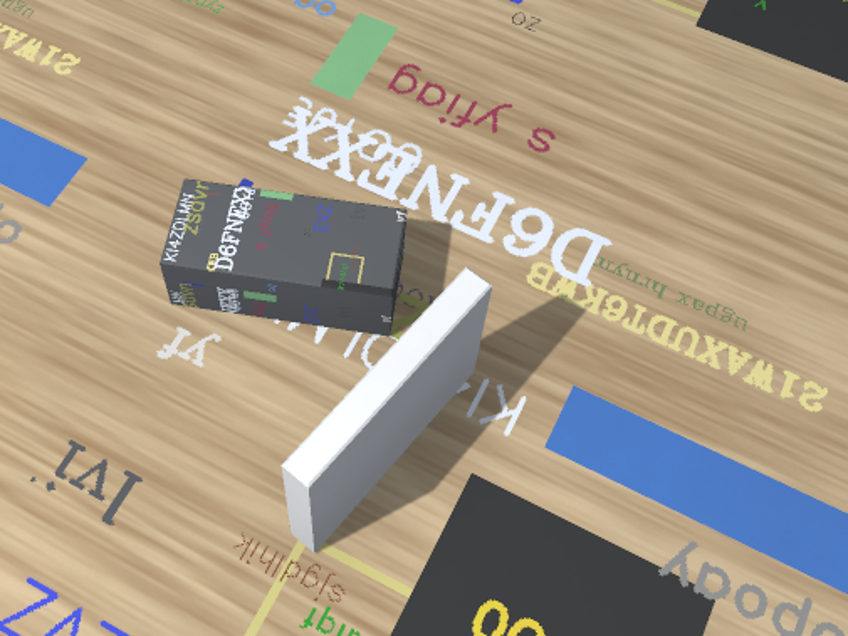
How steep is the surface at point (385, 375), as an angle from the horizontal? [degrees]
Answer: 0
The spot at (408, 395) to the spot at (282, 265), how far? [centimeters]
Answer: 7.7
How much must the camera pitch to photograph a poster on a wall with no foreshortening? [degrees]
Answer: 62
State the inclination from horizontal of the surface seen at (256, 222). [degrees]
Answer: 0
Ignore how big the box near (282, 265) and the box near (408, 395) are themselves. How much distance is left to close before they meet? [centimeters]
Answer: 2.3
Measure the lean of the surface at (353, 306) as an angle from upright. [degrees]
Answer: 0
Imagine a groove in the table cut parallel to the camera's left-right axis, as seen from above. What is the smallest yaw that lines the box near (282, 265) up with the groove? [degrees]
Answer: 8
